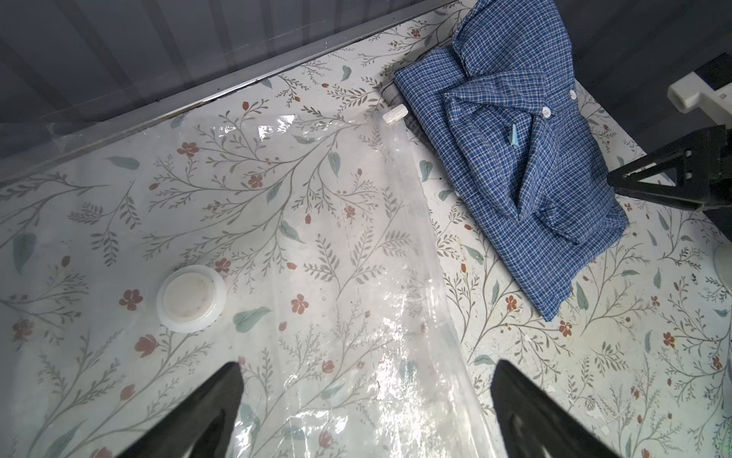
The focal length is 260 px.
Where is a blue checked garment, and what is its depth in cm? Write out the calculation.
Location: (535, 191)
Edges: (462, 22), (595, 256)
Size in pixels = √((595 - 462)² + (256 - 22)²) = 269 px
Real size ≈ 32.6 cm
Distance from the camera = focal length × real size / size in pixels = 260 × 32.6 / 269 = 31.5 cm
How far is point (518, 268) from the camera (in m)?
0.297
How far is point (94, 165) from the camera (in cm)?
24.8
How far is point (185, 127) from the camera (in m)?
0.278
